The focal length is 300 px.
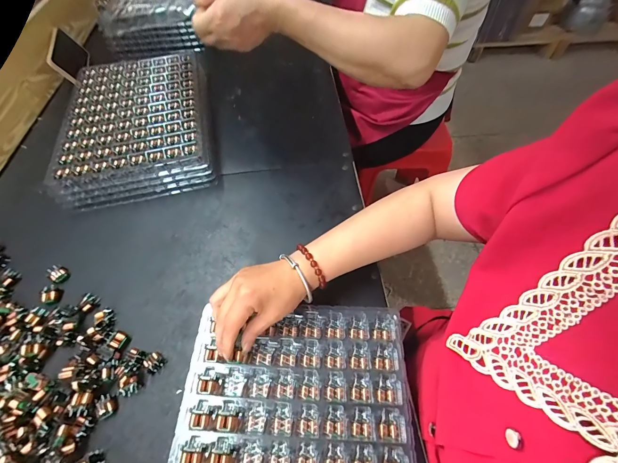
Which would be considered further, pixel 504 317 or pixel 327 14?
pixel 327 14

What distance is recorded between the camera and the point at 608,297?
0.174 meters

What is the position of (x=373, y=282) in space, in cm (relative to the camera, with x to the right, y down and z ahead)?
(8.9, 7.1, 41.6)

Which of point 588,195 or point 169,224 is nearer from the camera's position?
point 588,195

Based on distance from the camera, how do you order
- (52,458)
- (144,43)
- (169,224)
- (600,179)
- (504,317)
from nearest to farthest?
(600,179), (504,317), (52,458), (169,224), (144,43)

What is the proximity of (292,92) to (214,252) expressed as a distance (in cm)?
51.0

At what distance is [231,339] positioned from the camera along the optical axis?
317 millimetres

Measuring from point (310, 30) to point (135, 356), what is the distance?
490 millimetres

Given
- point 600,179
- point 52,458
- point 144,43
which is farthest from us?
point 144,43

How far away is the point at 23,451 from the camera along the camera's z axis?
0.967 feet

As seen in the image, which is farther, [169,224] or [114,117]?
[114,117]

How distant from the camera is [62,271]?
0.430 m

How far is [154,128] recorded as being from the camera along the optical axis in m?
0.526

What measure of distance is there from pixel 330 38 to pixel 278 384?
1.504ft

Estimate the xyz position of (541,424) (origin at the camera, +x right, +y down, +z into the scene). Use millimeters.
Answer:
(148, 123, 190)

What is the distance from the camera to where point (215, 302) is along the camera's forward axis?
0.336 m

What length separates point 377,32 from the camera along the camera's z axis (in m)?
0.392

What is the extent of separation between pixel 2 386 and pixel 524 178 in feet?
1.890

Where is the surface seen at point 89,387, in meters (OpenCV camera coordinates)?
(-0.244, 0.174, 0.333)

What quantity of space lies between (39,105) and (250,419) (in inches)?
31.01

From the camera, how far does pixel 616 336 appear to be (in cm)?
16.8

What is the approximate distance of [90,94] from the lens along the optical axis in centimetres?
59.0

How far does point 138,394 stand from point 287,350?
7.13 inches
